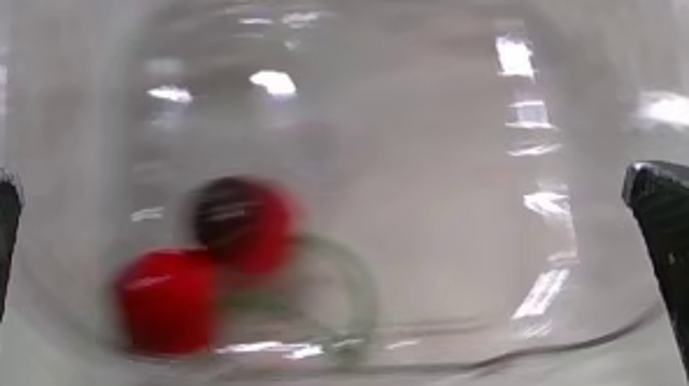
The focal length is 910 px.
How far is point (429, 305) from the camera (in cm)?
25.2
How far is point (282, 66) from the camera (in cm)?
28.5
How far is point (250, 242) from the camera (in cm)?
25.3
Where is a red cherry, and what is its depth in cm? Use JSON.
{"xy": [168, 284], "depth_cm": 24.4}
